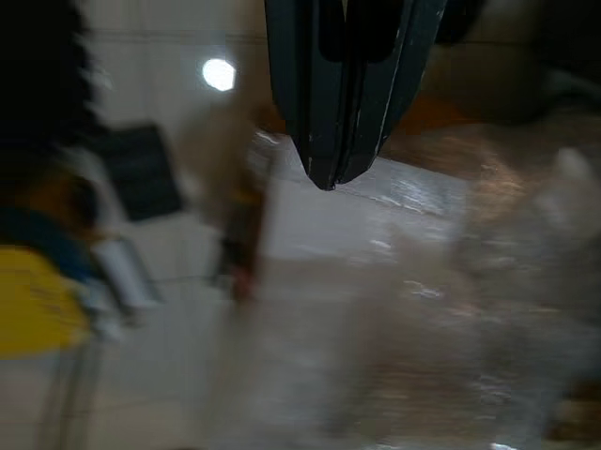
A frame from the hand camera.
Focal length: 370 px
**how much further is the spot at [0, 378] than the spot at [357, 402] from the cam
Measure in cm.**
50.3 centimeters

**Is the spot at [150, 256] set back farther from the camera than the spot at [209, 40]? (yes/no)**
yes

**Which one's further back, the spot at [39, 320] or the spot at [329, 209]?**
the spot at [39, 320]

**Depth estimate for the spot at [181, 270], please. Measure in cm.**
86.4 centimeters

